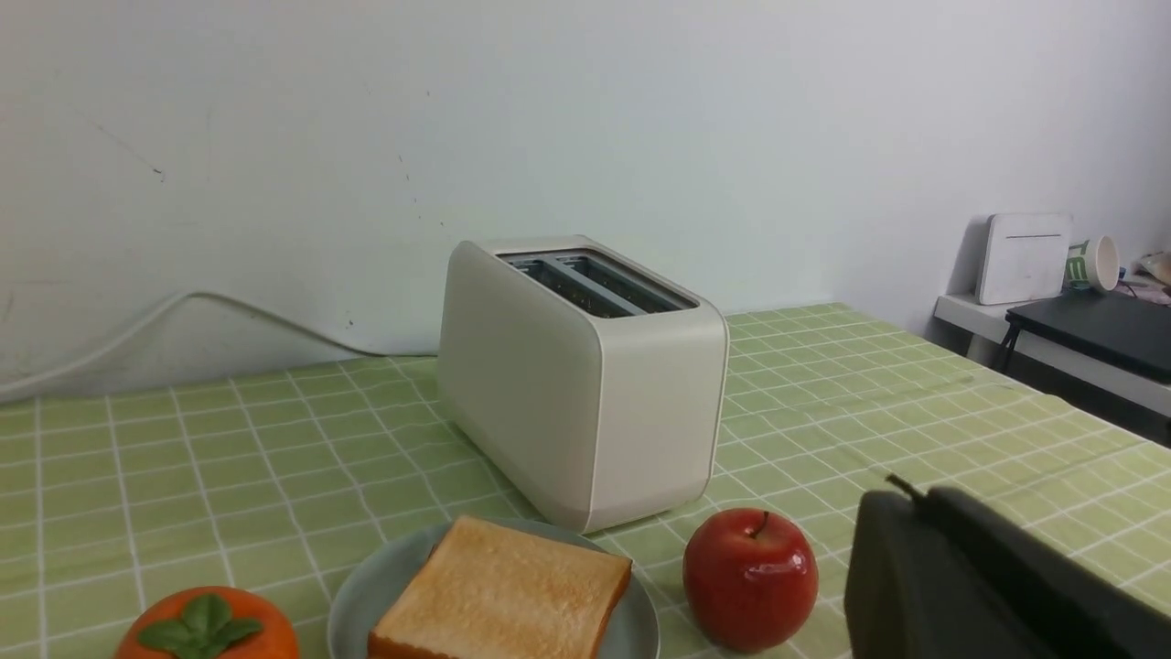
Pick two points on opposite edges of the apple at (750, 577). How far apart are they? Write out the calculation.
True size: about 7.9 cm
Edge pixels: (687, 596), (815, 559)
Size in the image = sqrt((815 - 687)^2 + (596 - 559)^2) = 133 px
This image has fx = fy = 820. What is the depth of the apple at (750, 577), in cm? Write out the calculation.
Distance from the camera = focal length * true size / size in the image = 820 * 7.9 / 133 = 48.7 cm
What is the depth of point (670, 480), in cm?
57.8
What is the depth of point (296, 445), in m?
0.654
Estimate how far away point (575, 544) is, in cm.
54.8
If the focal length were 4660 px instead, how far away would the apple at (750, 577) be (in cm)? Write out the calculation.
Distance from the camera = focal length * true size / size in the image = 4660 * 7.9 / 133 = 276.8 cm
